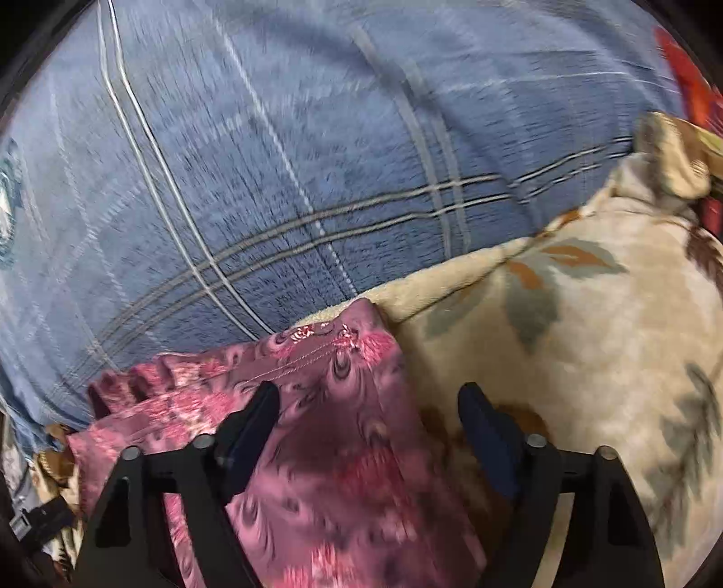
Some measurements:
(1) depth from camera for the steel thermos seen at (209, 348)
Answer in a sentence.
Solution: No steel thermos in view, so I can't say.
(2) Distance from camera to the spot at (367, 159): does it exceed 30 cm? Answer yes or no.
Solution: No.
